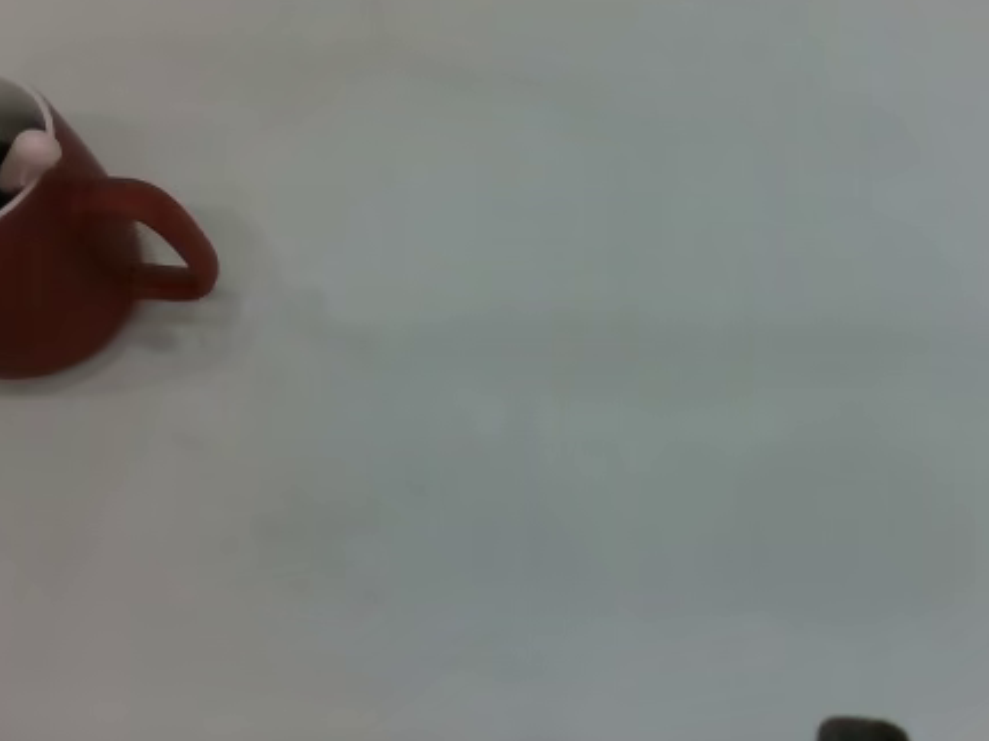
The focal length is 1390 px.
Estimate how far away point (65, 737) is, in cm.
48.0
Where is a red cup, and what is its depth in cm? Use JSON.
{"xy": [10, 259], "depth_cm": 50.2}
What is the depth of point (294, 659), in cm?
49.3
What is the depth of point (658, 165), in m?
0.599
